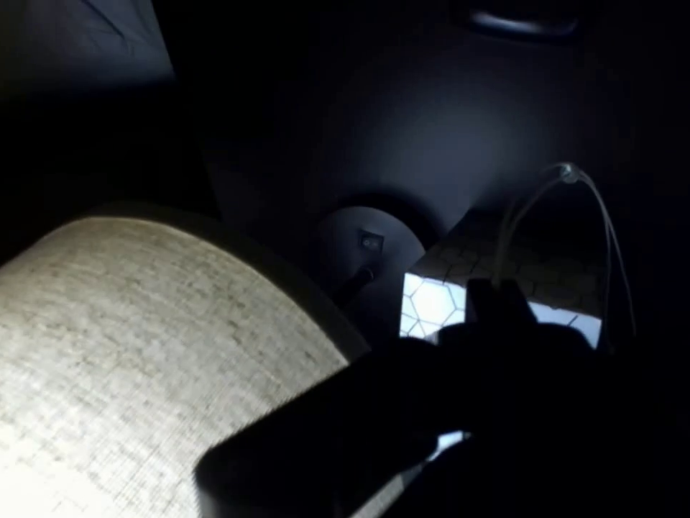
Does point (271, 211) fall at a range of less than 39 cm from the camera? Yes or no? No.
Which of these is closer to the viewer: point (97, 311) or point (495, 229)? Point (97, 311).
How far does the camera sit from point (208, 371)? 17 cm.
